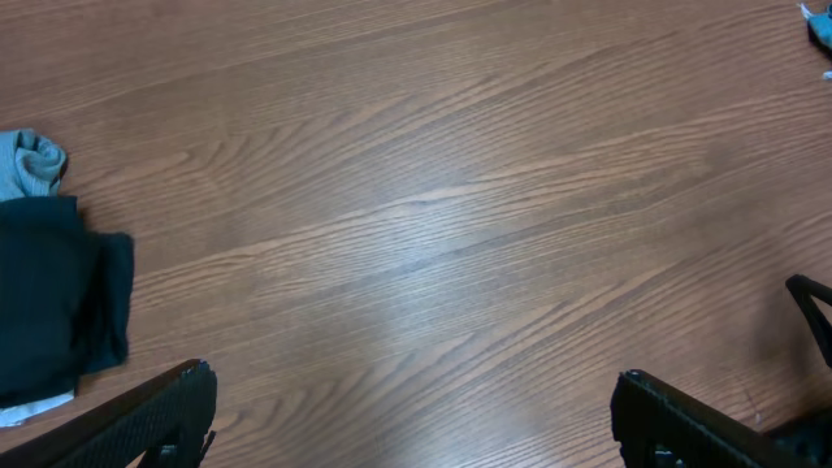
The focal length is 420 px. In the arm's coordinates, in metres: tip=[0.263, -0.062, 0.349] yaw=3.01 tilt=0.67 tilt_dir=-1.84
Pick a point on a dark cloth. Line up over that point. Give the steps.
Dark cloth: at (65, 264)
Spot straight below the gripper: (379, 336)
Error right in the image ≈ -0.265 m
Error up in the image ≈ 0.059 m
Image right, in the arm's axes = (cos(yaw), sin(yaw)) = (cos(3.01), sin(3.01)) = (-0.991, 0.131)
Image up, in the arm's axes = (-sin(yaw), cos(yaw)) = (-0.131, -0.991)
Move = error right · image right + error up · image up = -0.265 · (-0.991, 0.131) + 0.059 · (-0.131, -0.991) = (0.255, -0.093) m
Target = tip + move = (0.263, -0.062) + (0.255, -0.093) = (0.518, -0.155) m
Distance to move = √(0.255² + (-0.093)²) = 0.271 m
Lined up to begin with (within 0.02 m)? 0.271 ≥ 0.02, so no
